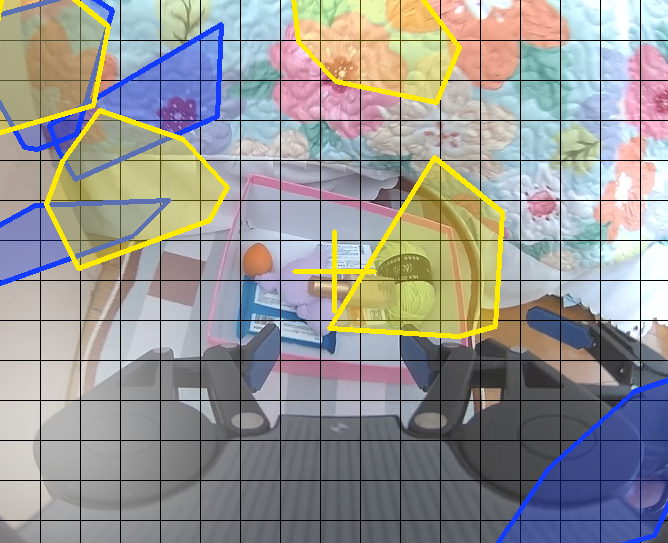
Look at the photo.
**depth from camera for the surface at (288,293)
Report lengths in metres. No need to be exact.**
0.37 m

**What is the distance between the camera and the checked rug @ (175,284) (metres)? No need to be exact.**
0.37 m

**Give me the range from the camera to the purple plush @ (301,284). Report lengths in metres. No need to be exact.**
0.37 m

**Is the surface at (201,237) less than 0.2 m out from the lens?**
nope

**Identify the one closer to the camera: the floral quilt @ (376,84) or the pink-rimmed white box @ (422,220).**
the floral quilt

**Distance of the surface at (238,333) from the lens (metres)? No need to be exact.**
0.34 m

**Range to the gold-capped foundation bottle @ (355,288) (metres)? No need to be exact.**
0.37 m

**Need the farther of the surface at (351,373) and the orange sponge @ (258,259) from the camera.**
the orange sponge @ (258,259)

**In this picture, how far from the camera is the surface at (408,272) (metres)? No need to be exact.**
0.40 m

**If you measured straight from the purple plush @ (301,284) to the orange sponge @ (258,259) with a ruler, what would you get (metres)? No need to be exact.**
0.06 m

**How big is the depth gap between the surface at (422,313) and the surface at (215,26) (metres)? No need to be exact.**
0.17 m

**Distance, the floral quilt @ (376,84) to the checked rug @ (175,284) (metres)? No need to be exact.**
0.34 m

